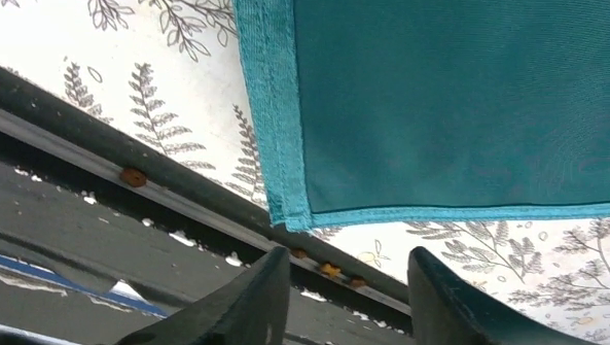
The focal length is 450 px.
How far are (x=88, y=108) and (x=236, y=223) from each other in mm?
72

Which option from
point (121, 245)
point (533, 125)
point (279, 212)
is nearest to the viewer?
point (533, 125)

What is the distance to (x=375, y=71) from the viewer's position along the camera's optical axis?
5.22 inches

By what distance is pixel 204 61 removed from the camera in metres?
0.134

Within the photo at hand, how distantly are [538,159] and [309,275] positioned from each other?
0.391 ft

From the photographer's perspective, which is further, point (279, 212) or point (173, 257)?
point (173, 257)

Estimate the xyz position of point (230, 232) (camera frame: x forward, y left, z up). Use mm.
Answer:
(199, 32, -27)

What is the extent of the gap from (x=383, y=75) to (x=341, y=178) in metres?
0.043

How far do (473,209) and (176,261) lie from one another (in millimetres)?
132

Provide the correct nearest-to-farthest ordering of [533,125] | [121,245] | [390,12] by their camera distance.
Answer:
[390,12], [533,125], [121,245]

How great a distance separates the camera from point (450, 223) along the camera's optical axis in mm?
185

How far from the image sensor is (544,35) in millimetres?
122

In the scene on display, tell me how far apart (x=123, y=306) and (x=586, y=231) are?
0.741 ft

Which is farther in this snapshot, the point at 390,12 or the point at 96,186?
the point at 96,186

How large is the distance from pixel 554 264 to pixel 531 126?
10.0 cm

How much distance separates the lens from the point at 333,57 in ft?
0.423

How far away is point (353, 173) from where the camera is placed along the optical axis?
0.526ft

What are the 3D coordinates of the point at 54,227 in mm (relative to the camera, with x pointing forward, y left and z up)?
(188, 101, -22)

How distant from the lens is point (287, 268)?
144mm

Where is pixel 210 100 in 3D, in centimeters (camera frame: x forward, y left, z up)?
(14.4, 2.9, 2.2)

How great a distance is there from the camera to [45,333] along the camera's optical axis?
0.807 ft

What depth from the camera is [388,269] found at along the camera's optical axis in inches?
8.28
